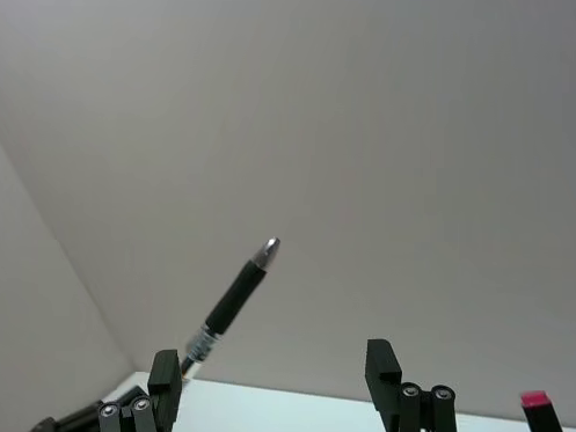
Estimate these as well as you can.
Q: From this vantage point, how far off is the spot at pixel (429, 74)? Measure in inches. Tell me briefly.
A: The estimated depth of the spot at pixel (429, 74) from the camera is 13.5 in.
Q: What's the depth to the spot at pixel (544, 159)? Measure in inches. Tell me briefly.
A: Along the camera's viewing axis, the spot at pixel (544, 159) is 13.0 in out.
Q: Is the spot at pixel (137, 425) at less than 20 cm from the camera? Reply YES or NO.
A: YES
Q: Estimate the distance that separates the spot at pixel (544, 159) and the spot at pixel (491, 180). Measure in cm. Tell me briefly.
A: distance from the spot at pixel (544, 159) to the spot at pixel (491, 180) is roughly 3.8 cm
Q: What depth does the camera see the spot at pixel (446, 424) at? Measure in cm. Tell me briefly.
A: The range from the camera to the spot at pixel (446, 424) is 13.6 cm.
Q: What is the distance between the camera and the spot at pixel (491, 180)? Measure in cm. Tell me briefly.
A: In camera coordinates, the spot at pixel (491, 180) has a depth of 35.5 cm.
